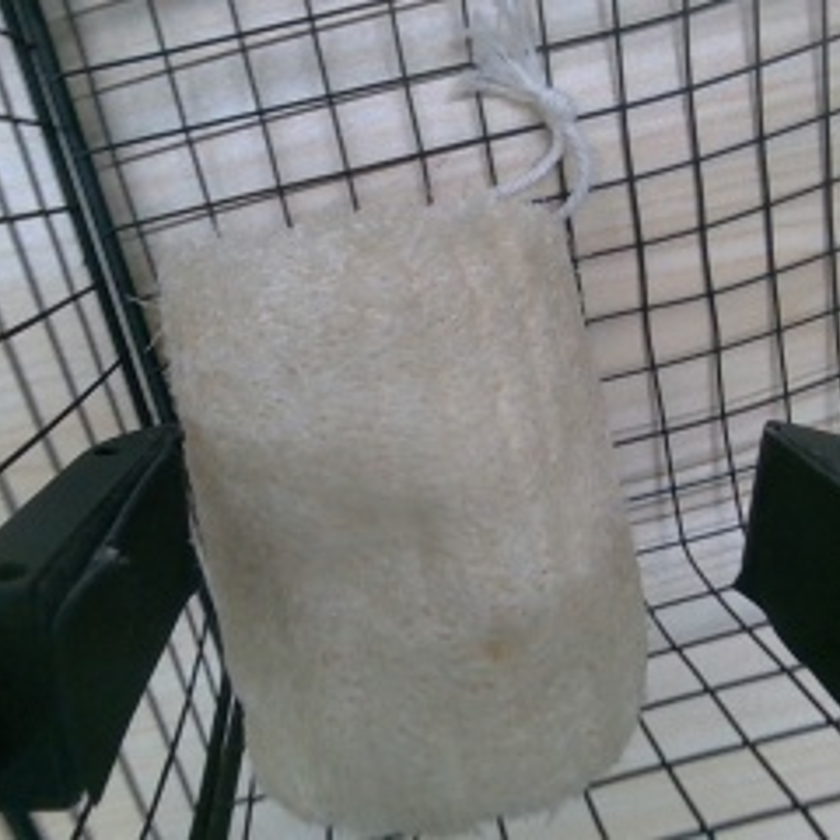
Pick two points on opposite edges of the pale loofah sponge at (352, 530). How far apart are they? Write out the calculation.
True span ~ 5.3 cm
Opposite edges: (208, 562), (612, 475)
Span in pixels = sqrt((612 - 208)**2 + (562 - 475)**2) = 413 px
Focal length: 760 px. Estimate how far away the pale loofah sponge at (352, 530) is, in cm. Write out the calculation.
Depth = focal length * true span / span in pixels = 760 * 5.3 / 413 = 9.8 cm
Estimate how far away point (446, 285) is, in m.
0.086
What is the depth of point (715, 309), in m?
0.152
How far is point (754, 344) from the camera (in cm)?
15.5
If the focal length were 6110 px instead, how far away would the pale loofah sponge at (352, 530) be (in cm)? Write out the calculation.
Depth = focal length * true span / span in pixels = 6110 * 5.3 / 413 = 78.4 cm
